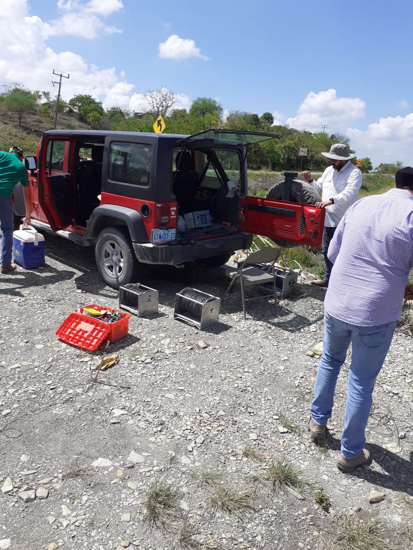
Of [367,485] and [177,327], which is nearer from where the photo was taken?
[367,485]

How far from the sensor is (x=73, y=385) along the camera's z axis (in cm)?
369

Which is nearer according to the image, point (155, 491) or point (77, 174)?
point (155, 491)

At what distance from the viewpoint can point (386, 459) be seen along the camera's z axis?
305 centimetres

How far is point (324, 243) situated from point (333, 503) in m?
4.16

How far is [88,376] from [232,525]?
1.91 m

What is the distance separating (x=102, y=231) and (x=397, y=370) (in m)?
4.05

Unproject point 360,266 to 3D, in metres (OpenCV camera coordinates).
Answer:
(0.95, -0.05, 2.64)

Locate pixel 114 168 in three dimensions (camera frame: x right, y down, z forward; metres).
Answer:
(-1.20, -1.39, 5.56)

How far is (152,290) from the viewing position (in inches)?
203

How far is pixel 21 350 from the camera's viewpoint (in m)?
4.19

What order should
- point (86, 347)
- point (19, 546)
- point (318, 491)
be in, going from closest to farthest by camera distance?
point (19, 546) → point (318, 491) → point (86, 347)

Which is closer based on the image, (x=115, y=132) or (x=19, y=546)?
(x=19, y=546)

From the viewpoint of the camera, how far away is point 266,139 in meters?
5.86

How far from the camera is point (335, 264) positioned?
2.85 meters

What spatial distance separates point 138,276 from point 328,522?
3.84 m

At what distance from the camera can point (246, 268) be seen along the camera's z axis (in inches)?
240

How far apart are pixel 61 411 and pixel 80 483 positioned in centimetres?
80

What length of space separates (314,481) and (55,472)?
1683 mm

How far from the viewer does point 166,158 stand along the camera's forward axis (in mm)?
5090

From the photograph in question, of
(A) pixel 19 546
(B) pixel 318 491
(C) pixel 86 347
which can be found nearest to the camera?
(A) pixel 19 546

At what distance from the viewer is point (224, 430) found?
324 centimetres

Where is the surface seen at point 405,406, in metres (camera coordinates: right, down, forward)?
(1.72, 1.14, 3.68)
